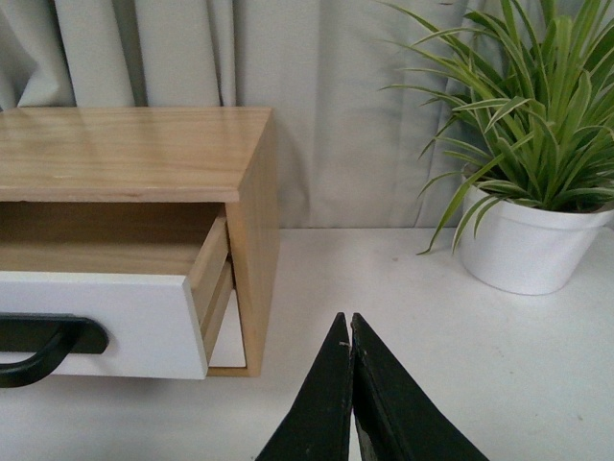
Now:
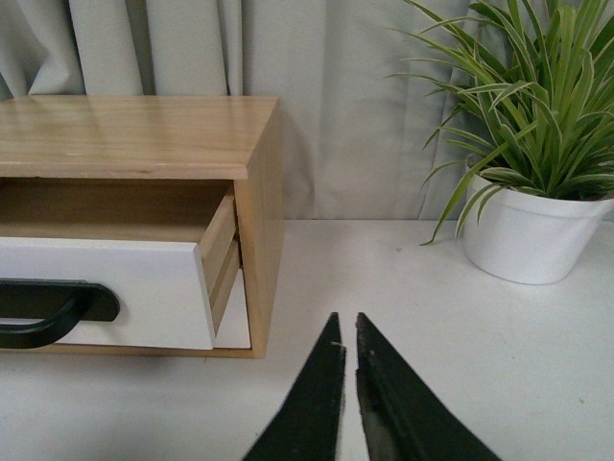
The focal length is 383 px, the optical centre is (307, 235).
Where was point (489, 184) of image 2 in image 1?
[486, 196]
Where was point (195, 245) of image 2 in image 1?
[184, 278]
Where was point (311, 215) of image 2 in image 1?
[307, 224]
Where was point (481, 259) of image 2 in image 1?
[478, 269]
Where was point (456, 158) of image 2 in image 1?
[452, 168]
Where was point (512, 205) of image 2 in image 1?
[509, 216]
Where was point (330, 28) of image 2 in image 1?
[324, 37]
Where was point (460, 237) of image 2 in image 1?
[458, 247]
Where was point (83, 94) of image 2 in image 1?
[74, 106]
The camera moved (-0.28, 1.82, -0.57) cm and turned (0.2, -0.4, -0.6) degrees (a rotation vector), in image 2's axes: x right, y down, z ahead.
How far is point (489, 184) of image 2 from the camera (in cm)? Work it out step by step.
In image 1: (486, 196)
Lens distortion: small
Without the rotation = (486, 196) rotated by (-0.2, 0.4, 0.6) degrees = (490, 199)
Shift in y = 199 - 184 = 15 px
Pixels from centre = 199 - 235 = -36 px
Depth = (focal length · move down - pixels from centre · move ahead) / shift = (383 · 1.82 - (-36) · (-0.57)) / 15 = (697.06 - 20.52) / 15 = 676.54 / 15 = 45.1 cm
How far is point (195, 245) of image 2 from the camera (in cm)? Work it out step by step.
In image 1: (184, 278)
Lens distortion: small
Without the rotation = (184, 278) rotated by (-0.2, 0.4, 0.6) degrees = (186, 278)
Shift in y = 278 - 245 = 33 px
Pixels from centre = 278 - 235 = 43 px
Depth = (focal length · move down - pixels from centre · move ahead) / shift = (383 · 1.82 - 43 · (-0.57)) / 33 = (697.06 - (-24.51)) / 33 = 721.57 / 33 = 21.9 cm
